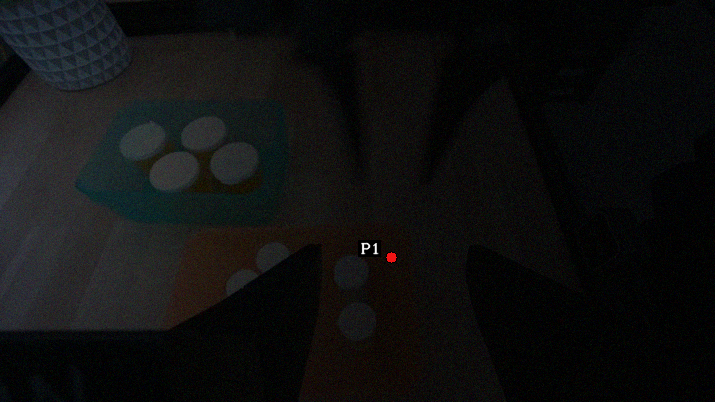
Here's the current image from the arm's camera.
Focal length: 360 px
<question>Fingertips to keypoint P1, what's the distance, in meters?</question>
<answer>0.220 meters</answer>
